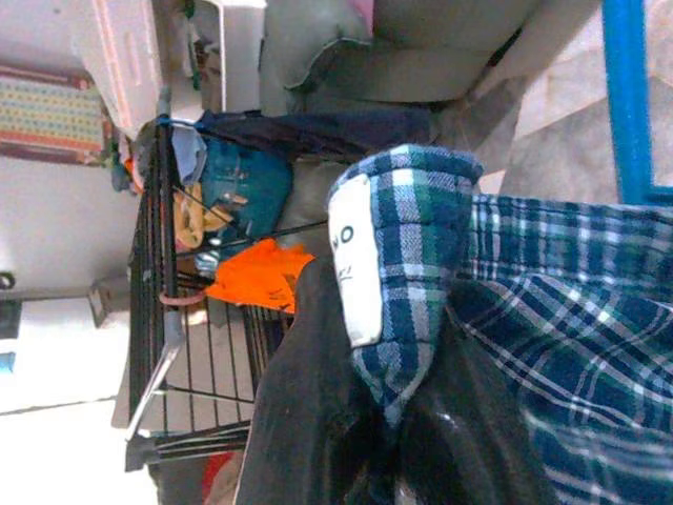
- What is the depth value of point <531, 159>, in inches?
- 38.6 in.
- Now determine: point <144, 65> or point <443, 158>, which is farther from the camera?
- Point <144, 65>.
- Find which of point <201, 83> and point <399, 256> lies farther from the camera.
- Point <201, 83>.
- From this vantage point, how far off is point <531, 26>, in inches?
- 38.2 in.
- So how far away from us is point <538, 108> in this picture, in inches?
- 37.9 in.
